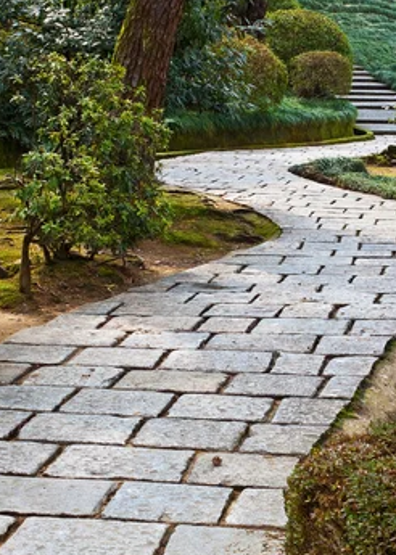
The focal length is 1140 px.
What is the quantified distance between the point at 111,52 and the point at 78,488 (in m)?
6.83

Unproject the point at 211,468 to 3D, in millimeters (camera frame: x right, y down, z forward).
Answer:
(50, 704, 4161)

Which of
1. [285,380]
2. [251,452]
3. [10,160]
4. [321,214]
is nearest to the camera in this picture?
[251,452]

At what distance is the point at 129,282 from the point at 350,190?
5.29 meters

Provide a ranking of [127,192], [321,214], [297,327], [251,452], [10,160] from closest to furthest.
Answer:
[251,452]
[297,327]
[127,192]
[321,214]
[10,160]

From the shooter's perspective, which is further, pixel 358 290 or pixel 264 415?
pixel 358 290

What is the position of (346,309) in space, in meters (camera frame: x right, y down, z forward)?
(0.86, 0.19, 6.56)

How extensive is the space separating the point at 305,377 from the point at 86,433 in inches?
46.1

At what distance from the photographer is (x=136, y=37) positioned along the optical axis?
29.7 ft

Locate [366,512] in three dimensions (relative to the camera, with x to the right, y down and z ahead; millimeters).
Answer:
(351, 489, 2350)

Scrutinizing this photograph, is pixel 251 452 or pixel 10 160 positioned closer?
pixel 251 452

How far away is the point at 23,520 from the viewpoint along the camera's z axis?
3.71 metres

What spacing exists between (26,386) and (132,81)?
14.3 ft

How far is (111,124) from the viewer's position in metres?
7.18

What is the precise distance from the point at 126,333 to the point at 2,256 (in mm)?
2025

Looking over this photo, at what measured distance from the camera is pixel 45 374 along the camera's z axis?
537 cm

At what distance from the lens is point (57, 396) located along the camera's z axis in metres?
5.04

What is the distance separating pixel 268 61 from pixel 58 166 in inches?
442

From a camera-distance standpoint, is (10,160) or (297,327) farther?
(10,160)

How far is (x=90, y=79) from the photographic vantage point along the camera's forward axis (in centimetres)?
740

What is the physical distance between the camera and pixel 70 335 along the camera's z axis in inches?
239

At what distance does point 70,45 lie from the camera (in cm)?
1006

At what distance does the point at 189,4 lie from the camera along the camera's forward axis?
10.8 metres
